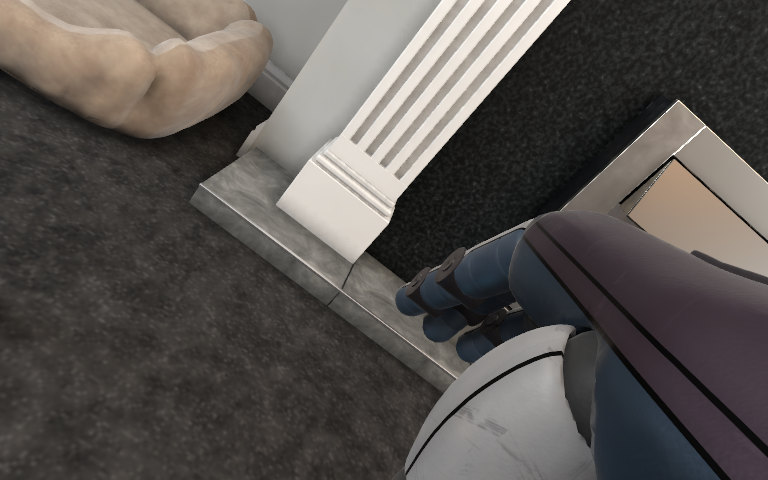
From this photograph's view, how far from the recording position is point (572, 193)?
0.957m

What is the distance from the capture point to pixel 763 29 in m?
0.859

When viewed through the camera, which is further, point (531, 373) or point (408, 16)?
point (408, 16)

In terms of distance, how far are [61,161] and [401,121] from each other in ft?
1.843

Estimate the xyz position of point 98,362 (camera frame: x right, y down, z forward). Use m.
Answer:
(-0.344, 0.148, 0.631)

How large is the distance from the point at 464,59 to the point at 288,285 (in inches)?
20.03

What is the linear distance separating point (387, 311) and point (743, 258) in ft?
2.082

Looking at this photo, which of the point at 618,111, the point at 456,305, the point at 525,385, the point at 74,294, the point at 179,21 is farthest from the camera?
the point at 179,21

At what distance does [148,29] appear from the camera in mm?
1175

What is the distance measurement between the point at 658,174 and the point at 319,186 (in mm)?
599

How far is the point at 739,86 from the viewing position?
2.949 ft

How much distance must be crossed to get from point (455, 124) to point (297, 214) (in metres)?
0.355

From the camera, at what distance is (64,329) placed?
2.077 feet

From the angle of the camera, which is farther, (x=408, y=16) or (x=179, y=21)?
(x=179, y=21)

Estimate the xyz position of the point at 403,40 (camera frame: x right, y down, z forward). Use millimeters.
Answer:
(38, -393, 1031)

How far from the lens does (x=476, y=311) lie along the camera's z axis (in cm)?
17.5

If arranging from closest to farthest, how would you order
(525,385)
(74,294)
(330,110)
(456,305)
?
(525,385), (456,305), (74,294), (330,110)

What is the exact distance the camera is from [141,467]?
57.7 cm

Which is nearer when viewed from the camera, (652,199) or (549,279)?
(549,279)

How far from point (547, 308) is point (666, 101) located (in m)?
0.940

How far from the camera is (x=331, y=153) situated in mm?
995

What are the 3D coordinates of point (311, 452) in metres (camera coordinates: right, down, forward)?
(-0.102, 0.299, 0.738)

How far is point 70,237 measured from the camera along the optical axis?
0.735 meters
